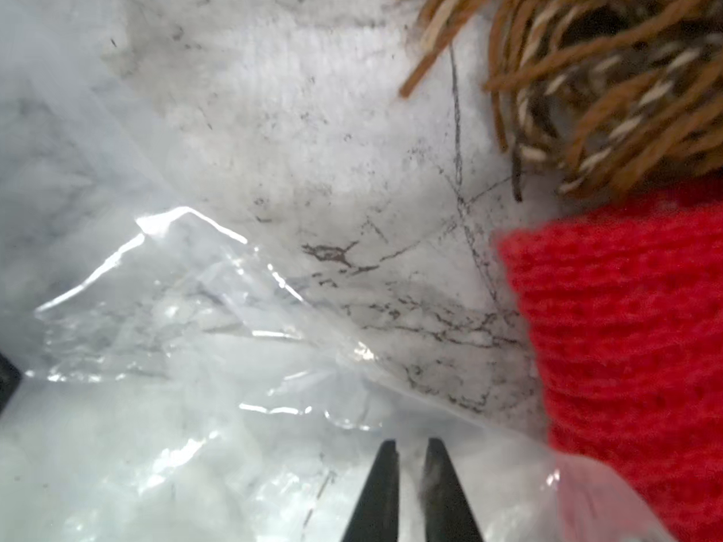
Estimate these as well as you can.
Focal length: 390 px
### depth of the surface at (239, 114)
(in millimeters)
127 mm

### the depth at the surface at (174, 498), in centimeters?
12.4 cm

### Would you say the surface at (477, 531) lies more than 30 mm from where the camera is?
Yes

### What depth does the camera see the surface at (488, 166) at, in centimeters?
11.1 cm

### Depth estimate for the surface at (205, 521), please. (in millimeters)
122 mm

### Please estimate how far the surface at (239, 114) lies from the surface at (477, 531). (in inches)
4.8 in

